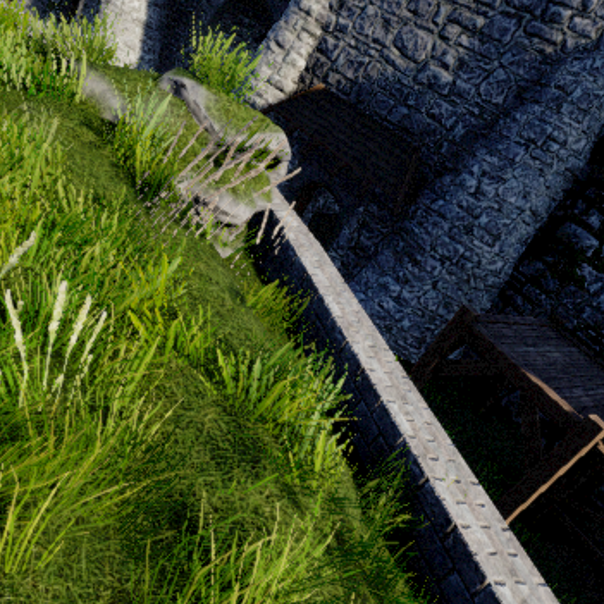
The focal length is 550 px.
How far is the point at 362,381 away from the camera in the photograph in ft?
15.8

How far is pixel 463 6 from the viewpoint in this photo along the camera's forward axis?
595 inches

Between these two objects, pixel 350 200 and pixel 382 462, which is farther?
pixel 350 200

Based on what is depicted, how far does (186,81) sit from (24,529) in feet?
19.0

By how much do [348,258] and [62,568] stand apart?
15.9 meters

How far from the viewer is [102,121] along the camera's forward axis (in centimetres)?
631

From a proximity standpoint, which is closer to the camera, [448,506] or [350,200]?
[448,506]

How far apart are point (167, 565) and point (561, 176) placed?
1438 cm

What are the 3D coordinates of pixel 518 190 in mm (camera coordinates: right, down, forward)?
(5155, -2704, 14163)

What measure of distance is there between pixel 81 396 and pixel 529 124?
44.9 feet

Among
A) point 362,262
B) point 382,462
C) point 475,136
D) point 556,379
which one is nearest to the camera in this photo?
point 382,462

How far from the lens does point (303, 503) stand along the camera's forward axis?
10.6 ft

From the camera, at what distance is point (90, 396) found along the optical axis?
2.97 metres

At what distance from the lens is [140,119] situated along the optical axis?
591 centimetres

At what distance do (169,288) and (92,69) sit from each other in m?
3.92

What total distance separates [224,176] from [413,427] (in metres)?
3.64

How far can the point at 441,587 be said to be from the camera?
371cm

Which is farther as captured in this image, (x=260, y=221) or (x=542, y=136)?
(x=542, y=136)

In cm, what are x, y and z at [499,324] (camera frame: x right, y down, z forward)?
(414, 49, 1242)

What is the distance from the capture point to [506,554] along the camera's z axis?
12.2ft

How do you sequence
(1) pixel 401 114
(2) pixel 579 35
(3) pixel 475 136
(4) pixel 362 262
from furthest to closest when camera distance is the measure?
(4) pixel 362 262 > (1) pixel 401 114 > (3) pixel 475 136 > (2) pixel 579 35

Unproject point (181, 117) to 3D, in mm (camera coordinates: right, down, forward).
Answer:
(-1494, -2244, 6602)

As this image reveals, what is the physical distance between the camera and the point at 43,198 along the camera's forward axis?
431cm
